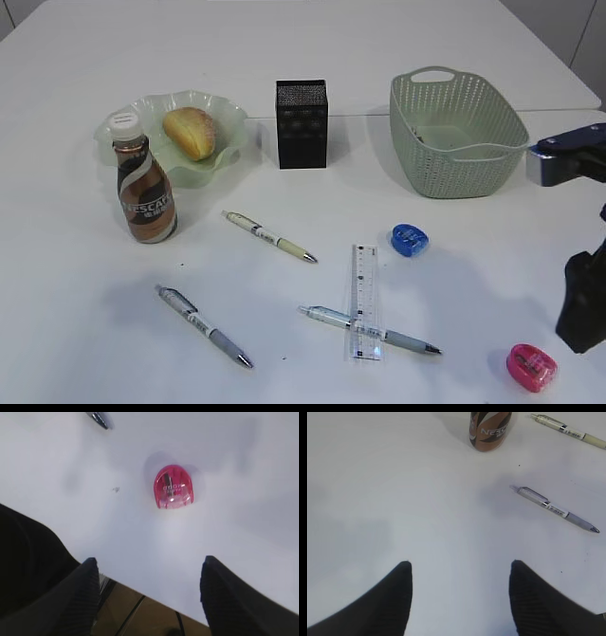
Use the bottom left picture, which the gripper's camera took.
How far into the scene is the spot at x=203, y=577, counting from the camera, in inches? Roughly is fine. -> about 4 inches
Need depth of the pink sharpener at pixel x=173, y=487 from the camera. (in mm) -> about 213 millimeters
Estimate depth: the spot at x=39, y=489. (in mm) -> about 242 millimeters
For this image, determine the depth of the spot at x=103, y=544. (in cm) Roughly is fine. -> about 25 centimeters
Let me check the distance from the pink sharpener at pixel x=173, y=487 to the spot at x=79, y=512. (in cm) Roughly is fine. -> about 10 centimeters
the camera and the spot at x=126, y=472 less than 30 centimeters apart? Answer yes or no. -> yes
